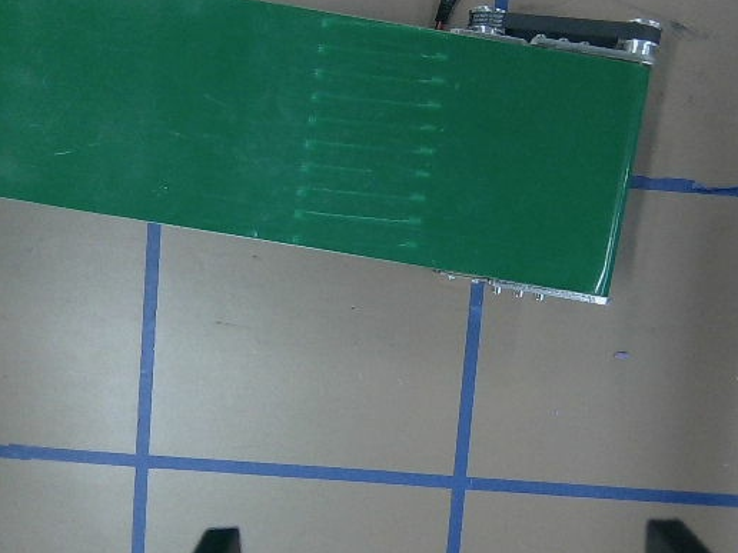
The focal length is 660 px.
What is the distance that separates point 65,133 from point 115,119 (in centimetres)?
3.3

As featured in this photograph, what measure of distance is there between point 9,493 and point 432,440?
329 mm

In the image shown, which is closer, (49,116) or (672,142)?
(49,116)

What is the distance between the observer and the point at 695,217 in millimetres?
488

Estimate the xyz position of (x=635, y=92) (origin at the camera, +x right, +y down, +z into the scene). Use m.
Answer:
(0.170, -0.118, 0.417)

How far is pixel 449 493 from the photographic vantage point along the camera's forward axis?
50.7 cm

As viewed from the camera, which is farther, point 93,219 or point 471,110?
point 93,219

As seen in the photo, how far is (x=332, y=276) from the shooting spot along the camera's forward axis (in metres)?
0.498

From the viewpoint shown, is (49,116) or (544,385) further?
(544,385)

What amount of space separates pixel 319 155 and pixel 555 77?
0.517 ft

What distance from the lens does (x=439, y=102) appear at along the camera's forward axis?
1.381 feet

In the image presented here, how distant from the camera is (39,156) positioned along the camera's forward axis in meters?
0.428

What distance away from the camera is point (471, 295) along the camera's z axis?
1.628ft

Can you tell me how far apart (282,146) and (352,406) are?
20.3 centimetres

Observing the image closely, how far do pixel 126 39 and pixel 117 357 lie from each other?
0.230 meters

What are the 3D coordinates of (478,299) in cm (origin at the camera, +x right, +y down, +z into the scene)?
(8.3, 1.7, 49.6)

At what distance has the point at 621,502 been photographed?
1.651 ft

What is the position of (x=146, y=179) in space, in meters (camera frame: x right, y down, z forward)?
(-0.141, -0.062, 0.426)

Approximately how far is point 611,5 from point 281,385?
0.374 metres

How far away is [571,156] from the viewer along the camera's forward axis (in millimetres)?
421

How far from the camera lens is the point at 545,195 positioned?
422mm
